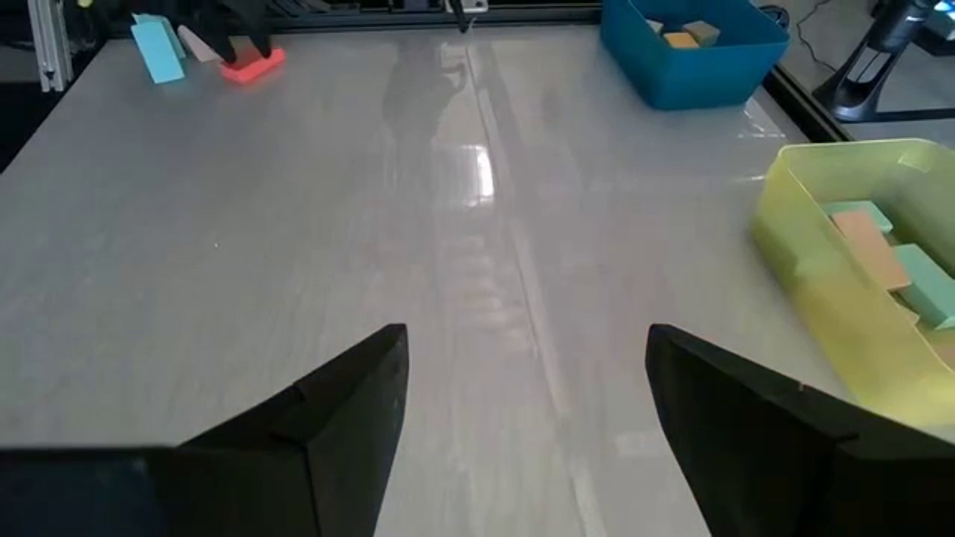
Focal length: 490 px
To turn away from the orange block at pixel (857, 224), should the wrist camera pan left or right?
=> left
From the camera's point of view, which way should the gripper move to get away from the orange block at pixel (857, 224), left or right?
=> left
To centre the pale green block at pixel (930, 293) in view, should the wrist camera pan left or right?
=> right
